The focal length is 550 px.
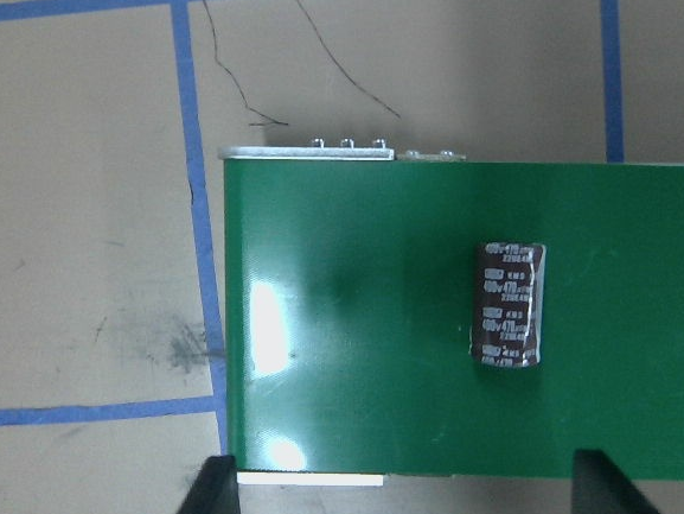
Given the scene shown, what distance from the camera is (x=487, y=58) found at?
0.312m

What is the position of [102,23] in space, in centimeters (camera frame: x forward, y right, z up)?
(32.2, -13.8, 13.5)

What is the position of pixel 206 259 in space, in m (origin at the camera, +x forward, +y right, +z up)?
(0.331, -0.081, -0.001)

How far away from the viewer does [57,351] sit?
0.342 meters

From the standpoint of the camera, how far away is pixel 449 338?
0.259m

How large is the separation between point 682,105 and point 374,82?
177 mm

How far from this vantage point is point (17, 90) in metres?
0.329

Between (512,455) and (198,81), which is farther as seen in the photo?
(198,81)

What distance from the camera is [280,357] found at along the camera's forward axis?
10.34 inches

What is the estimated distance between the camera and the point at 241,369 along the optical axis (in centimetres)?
26.3

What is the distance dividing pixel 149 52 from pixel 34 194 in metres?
0.109

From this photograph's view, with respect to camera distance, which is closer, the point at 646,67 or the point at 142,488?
the point at 646,67

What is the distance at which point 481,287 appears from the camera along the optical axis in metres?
0.249

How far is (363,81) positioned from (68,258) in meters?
0.205

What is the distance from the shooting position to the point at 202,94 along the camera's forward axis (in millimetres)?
323

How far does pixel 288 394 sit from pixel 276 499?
0.387 feet

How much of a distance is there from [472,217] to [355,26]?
139 millimetres

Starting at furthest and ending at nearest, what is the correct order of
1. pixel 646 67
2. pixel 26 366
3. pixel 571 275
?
1. pixel 26 366
2. pixel 646 67
3. pixel 571 275

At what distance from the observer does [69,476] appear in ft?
1.144

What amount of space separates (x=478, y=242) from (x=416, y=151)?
87 millimetres

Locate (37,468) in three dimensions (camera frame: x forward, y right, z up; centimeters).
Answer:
(34.9, -19.2, -13.3)

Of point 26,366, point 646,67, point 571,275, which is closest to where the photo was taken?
point 571,275

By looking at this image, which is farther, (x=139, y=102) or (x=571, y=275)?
(x=139, y=102)
